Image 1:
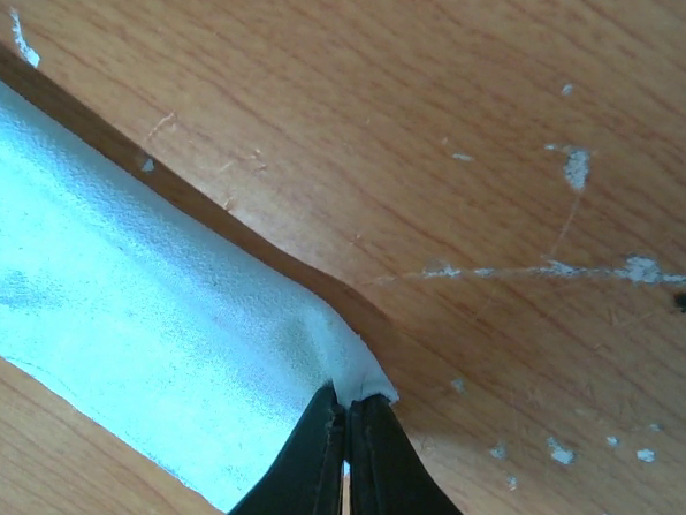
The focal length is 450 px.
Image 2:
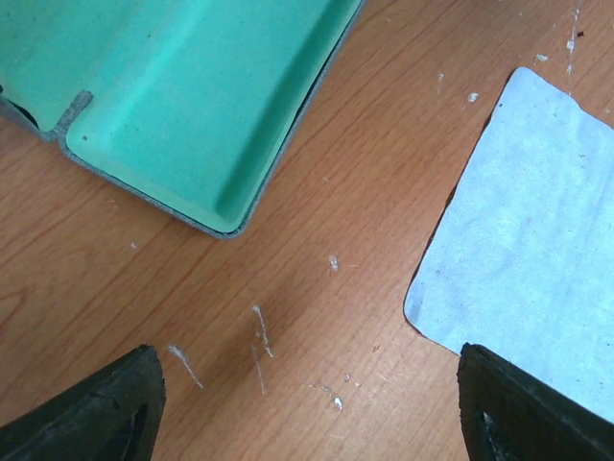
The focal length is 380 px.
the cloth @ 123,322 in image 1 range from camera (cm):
10.2
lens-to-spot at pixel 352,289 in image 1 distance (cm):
8.9
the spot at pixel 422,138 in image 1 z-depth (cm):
7.8
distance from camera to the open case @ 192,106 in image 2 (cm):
14.1
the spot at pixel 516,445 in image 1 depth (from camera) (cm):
9.2
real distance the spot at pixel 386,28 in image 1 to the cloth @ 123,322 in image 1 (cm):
8.2
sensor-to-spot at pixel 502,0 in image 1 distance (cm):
6.9
